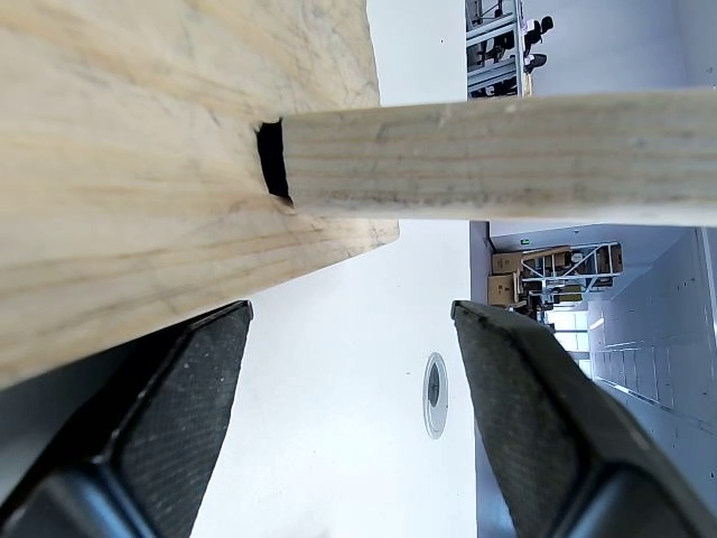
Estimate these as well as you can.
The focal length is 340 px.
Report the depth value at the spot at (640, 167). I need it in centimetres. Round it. 5 centimetres.
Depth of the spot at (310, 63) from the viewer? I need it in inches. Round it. 4 inches.
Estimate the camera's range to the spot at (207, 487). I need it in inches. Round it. 3 inches.
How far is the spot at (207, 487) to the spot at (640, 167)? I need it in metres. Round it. 0.11 metres.
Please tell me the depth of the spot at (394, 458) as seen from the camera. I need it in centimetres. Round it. 18 centimetres.
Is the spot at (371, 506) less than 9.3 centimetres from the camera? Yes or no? No.
